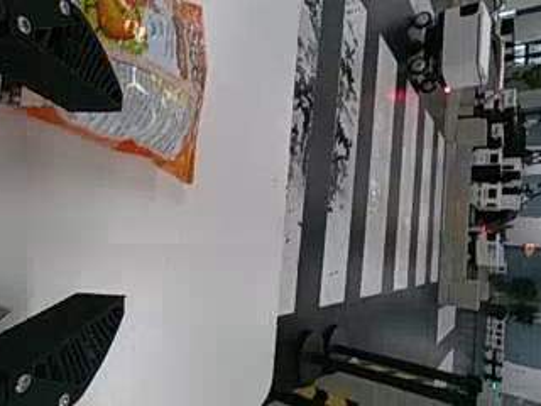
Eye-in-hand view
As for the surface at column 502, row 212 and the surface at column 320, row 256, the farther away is the surface at column 502, row 212.
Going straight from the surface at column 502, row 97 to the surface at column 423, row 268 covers 529 cm.
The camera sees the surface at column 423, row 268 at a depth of 483 cm.
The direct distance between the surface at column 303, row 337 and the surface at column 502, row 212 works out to 856 cm.
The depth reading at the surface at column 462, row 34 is 372 cm.
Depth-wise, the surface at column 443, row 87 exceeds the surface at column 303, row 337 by 197 cm.
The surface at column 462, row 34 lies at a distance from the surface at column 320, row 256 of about 292 cm.
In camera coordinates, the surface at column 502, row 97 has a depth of 794 cm.
